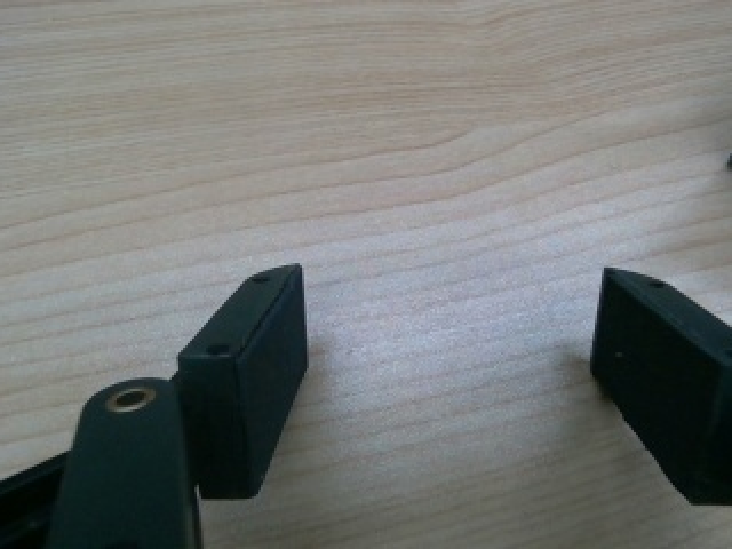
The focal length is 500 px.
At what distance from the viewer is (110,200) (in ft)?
0.45

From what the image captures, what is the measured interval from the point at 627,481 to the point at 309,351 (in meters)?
0.07

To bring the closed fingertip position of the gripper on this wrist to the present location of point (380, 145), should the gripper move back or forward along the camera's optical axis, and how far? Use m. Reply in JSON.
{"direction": "forward", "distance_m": 0.027}

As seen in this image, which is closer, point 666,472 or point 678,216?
point 666,472

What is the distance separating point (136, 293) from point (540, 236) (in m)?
0.10

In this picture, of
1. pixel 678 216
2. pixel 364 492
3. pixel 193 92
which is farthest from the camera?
pixel 193 92

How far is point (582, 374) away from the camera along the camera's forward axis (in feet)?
0.34

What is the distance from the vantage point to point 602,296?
8.7cm

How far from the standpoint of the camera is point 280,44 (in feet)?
0.54

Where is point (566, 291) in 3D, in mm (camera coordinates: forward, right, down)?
(115, 48, 4)

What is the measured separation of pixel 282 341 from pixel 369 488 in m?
0.04

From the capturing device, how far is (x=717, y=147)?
0.436 feet

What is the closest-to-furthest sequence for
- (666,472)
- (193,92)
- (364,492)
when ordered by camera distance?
(666,472), (364,492), (193,92)

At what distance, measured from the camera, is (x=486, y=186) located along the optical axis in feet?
0.43

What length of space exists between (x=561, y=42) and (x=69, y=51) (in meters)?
0.16

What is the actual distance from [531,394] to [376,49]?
0.386ft

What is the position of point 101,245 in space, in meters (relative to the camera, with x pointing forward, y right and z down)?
(0.129, -0.066, -0.007)

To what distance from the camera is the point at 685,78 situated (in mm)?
147

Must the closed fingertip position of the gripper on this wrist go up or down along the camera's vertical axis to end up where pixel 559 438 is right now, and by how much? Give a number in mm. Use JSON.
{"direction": "down", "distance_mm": 26}

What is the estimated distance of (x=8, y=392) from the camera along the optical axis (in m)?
0.11

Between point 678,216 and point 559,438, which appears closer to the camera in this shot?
point 559,438

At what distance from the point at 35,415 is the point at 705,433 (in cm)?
12.4

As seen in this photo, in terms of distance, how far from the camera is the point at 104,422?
0.06 meters

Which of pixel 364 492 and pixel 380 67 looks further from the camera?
pixel 380 67

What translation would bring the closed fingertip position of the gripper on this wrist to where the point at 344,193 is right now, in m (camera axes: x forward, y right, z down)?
(0.020, -0.024, -0.029)

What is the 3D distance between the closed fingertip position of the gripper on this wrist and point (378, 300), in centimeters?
1.6

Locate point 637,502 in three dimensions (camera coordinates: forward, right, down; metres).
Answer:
(0.093, 0.053, 0.045)
